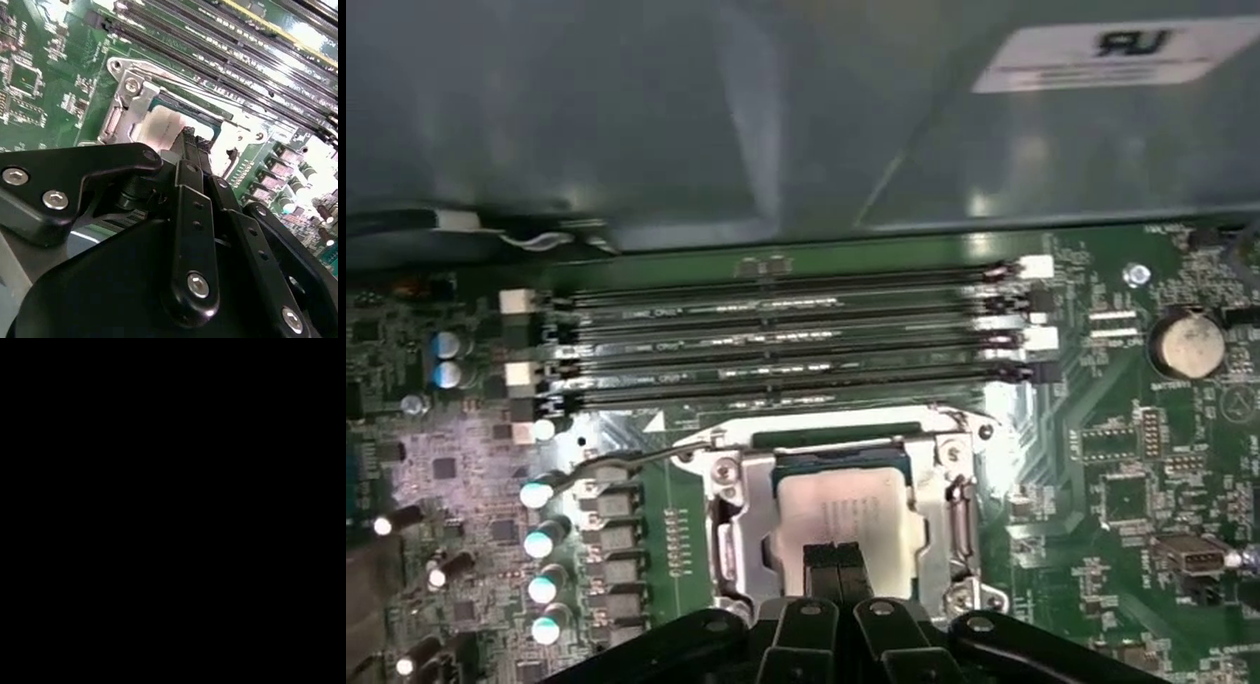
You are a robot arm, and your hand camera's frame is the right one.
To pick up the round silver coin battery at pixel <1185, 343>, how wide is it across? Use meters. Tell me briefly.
Probably around 0.020m.
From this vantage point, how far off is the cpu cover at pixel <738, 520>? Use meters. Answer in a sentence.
It's about 0.168m away.
